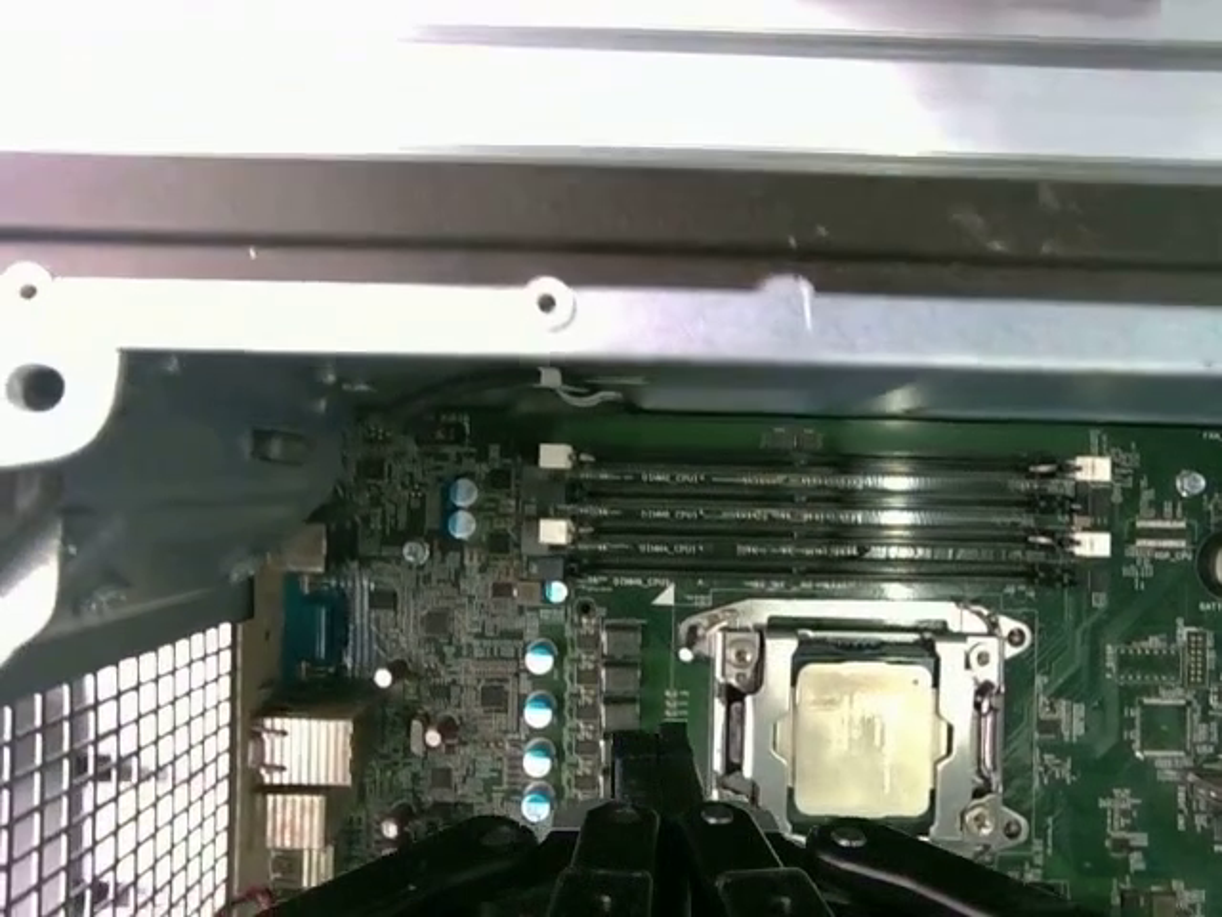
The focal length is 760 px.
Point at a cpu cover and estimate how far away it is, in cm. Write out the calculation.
Location: (839, 623)
Edges: (709, 723), (1003, 729)
Size in the image = √((1003 − 709)² + (729 − 723)²) = 294 px
Physical size ≈ 8.4 cm
Depth = focal length × physical size ÷ size in the image = 760 × 8.4 ÷ 294 = 21.7 cm
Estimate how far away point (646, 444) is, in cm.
21.9
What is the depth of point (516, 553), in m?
0.220
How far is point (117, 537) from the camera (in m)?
0.101
